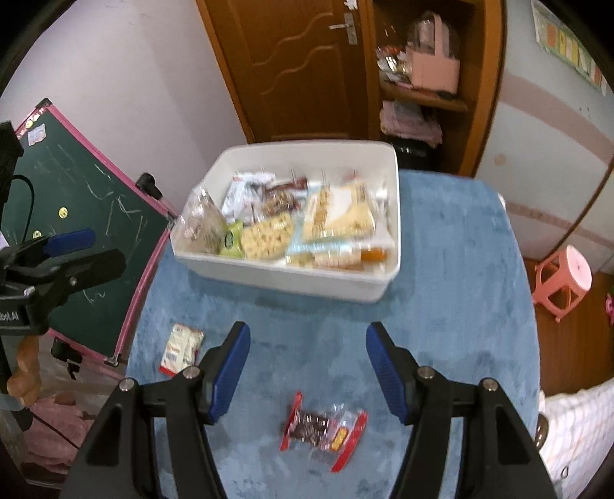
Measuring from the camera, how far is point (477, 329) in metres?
0.247

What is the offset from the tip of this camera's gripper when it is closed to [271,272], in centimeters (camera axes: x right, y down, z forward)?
(-4.2, -2.7, 13.8)

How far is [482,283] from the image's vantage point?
27.6 centimetres

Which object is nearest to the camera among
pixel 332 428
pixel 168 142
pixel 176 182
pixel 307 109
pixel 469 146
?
pixel 332 428

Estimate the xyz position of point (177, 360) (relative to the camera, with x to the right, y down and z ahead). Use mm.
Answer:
(-189, 140, 284)

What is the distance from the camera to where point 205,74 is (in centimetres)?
91.2

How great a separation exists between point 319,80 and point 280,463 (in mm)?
1532

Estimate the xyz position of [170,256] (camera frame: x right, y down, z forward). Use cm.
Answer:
(-26.8, -1.4, 40.5)

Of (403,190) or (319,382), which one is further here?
(403,190)

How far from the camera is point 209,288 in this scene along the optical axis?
352mm

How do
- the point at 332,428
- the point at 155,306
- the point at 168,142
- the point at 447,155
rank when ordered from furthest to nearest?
the point at 168,142 > the point at 447,155 > the point at 155,306 > the point at 332,428

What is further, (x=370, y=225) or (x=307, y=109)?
(x=307, y=109)

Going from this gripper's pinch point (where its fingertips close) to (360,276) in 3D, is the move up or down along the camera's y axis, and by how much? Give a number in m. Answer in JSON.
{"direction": "up", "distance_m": 0.025}

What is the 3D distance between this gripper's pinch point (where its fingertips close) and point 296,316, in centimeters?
18.1

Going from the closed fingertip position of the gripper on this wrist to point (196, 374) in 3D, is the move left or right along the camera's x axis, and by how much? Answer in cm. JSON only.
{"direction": "left", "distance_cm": 4.2}

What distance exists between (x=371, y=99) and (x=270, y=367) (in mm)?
1378

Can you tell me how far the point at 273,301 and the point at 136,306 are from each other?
0.512 meters

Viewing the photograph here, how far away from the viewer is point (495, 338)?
23.3cm

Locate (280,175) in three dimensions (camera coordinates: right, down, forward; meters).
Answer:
(-0.053, -0.174, 0.438)

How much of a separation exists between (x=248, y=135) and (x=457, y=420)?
1.790m

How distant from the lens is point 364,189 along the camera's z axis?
298 millimetres

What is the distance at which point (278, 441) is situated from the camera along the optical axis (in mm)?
225

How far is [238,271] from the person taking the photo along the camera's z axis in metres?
0.292

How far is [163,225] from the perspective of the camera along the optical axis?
0.638 meters

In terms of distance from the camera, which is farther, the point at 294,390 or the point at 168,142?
the point at 168,142

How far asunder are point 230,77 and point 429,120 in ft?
3.862

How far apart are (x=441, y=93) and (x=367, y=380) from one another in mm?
889
